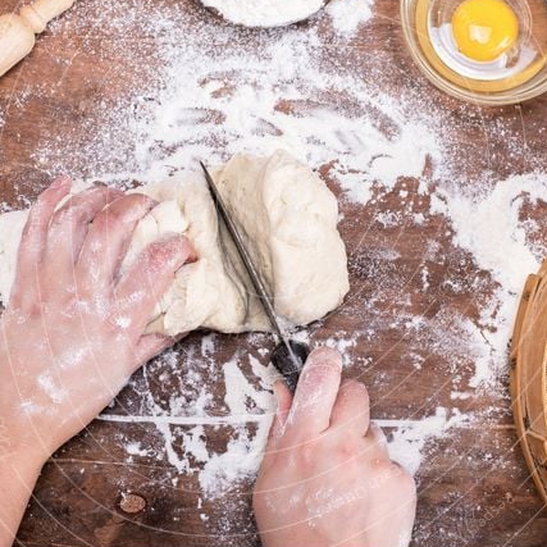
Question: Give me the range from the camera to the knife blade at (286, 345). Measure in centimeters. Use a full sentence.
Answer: The depth of the knife blade at (286, 345) is 79.4 cm.

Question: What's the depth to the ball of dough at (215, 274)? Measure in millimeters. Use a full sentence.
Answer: From the viewpoint of this photo, the ball of dough at (215, 274) is 780 mm away.

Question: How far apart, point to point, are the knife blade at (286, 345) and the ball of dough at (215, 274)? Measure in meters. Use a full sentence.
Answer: A string stretched from the knife blade at (286, 345) to the ball of dough at (215, 274) would measure 0.073 m.

